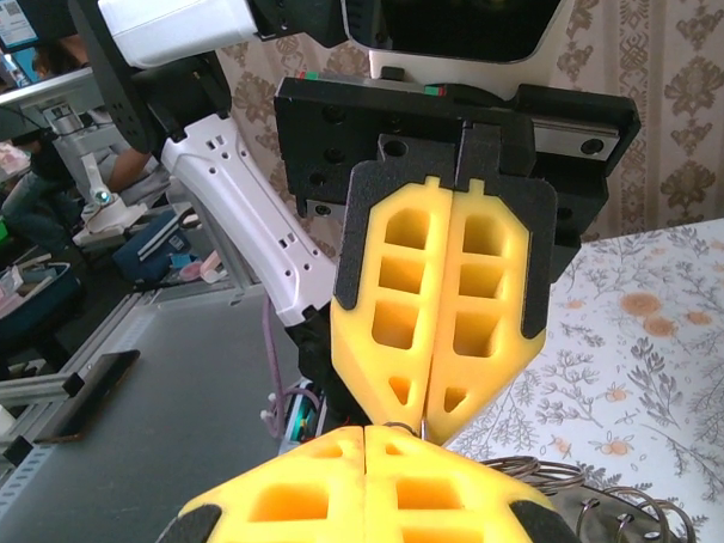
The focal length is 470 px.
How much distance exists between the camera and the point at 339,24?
20.2cm

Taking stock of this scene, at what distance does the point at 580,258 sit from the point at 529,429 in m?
0.282

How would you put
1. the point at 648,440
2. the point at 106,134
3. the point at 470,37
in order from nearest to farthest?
the point at 470,37 → the point at 648,440 → the point at 106,134

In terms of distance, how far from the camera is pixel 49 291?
1.196m

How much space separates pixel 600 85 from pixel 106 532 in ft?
2.548

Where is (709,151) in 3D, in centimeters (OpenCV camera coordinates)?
(47.2, -16.3, 63.2)

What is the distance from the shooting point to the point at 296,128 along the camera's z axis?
0.133m

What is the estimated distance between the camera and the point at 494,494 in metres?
0.065

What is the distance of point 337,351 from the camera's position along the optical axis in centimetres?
11.7

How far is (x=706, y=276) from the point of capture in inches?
20.69

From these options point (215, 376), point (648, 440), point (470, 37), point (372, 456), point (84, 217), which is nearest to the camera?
point (372, 456)

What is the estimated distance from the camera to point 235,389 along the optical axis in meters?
0.602

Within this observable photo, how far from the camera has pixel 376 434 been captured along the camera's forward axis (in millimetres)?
84

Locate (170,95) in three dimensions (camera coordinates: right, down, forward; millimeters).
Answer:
(-160, -147, 385)

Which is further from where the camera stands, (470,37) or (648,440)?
(648,440)

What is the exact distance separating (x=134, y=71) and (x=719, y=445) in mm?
551

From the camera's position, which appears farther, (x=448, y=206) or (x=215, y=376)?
(x=215, y=376)

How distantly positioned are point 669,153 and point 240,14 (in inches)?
24.69

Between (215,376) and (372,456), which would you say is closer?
(372,456)

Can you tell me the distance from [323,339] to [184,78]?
0.253 metres

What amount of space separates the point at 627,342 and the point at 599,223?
28.2 cm

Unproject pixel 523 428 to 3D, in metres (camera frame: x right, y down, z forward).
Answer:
(0.151, 0.147, 0.435)

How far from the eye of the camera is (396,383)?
0.106m
